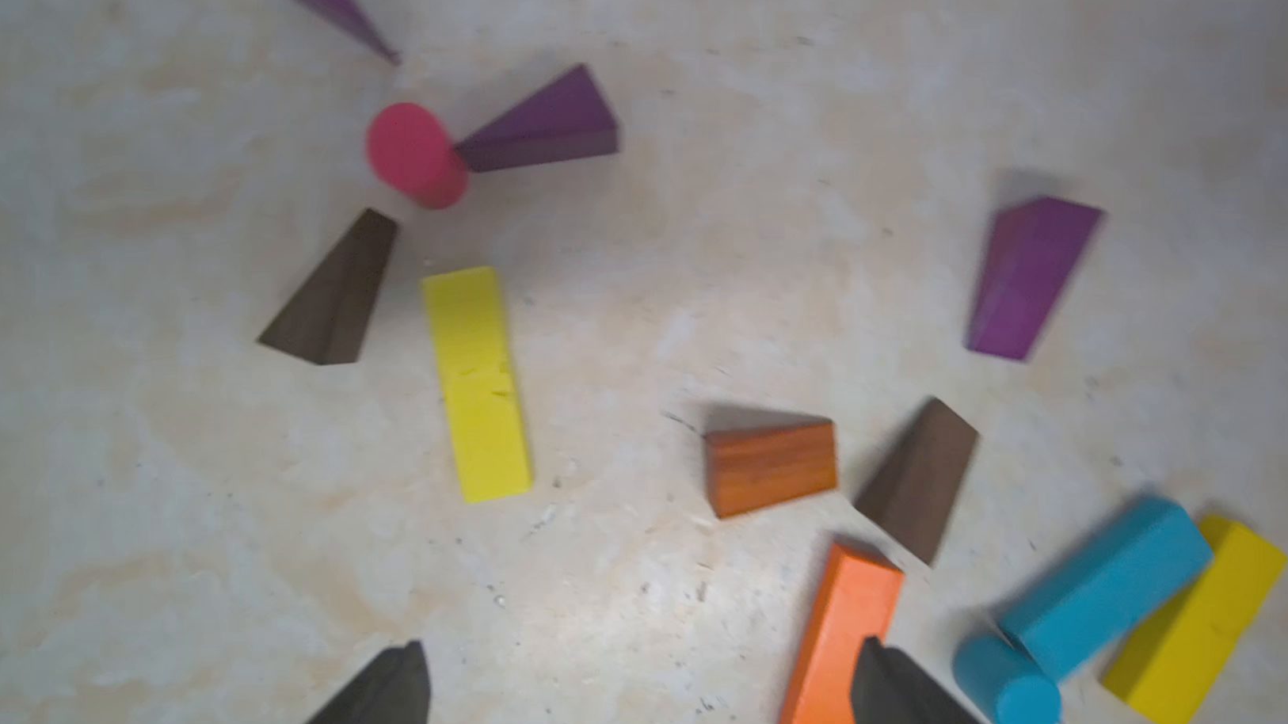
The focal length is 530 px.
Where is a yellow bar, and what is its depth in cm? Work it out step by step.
Location: (466, 312)
Endpoints: (443, 391), (512, 378)
Apparent size = √((512 − 443)² + (391 − 378)²) = 70 px
Real size ≈ 2.8 cm
Depth = focal length × real size ÷ apparent size = 530 × 2.8 ÷ 70 = 21.2 cm
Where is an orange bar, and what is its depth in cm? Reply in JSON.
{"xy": [863, 583], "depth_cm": 22.5}
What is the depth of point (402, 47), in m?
0.220
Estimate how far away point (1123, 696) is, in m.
0.235
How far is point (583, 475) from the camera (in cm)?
23.2
